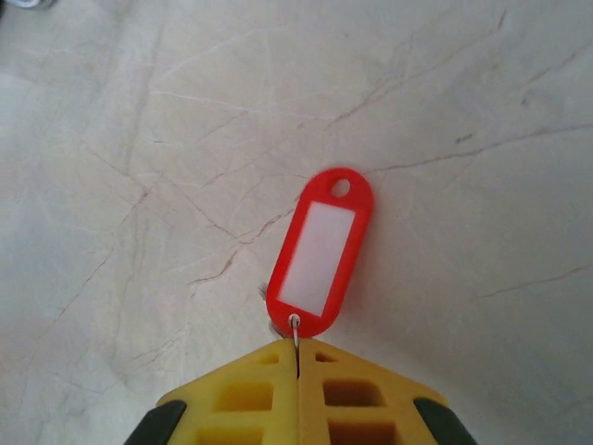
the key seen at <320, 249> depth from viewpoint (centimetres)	10
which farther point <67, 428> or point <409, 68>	point <67, 428>
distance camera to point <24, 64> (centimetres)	22
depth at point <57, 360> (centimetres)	21
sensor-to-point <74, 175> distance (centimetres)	19
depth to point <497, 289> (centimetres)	9
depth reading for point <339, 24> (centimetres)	11
